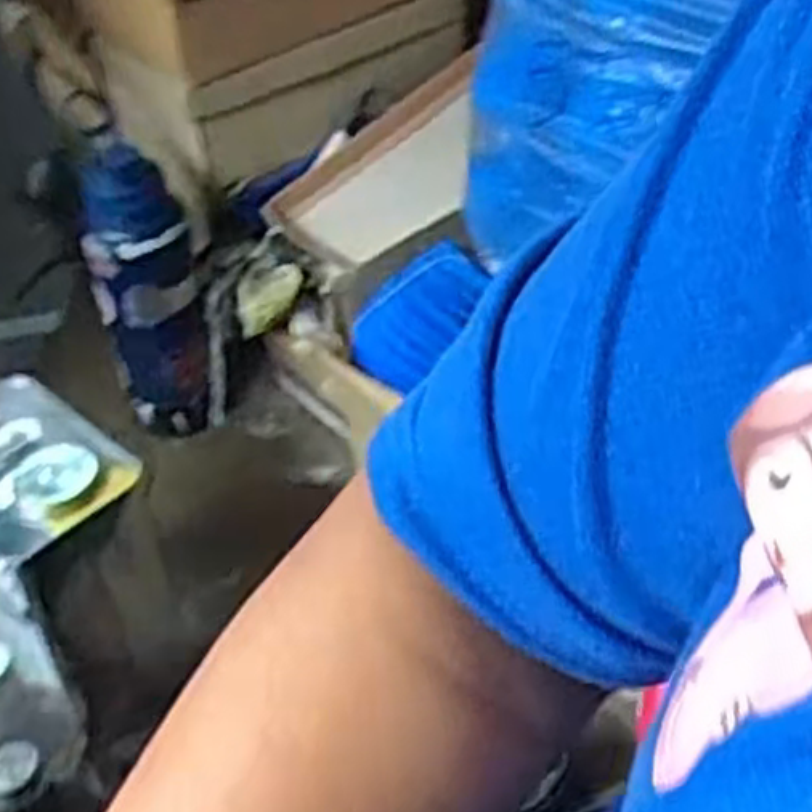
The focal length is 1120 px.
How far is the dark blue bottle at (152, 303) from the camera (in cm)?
102.5
